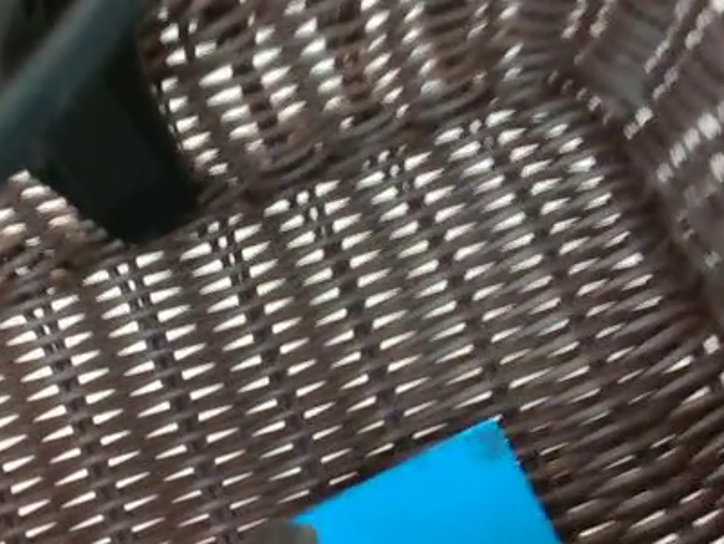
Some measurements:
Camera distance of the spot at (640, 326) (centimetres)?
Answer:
33.6 centimetres
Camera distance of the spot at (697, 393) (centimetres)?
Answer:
32.8 centimetres
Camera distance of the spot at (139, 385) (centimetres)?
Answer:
33.4 centimetres
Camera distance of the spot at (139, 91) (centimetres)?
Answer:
24.0 centimetres
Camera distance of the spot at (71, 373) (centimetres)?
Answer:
33.6 centimetres
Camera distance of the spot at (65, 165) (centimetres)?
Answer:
24.2 centimetres
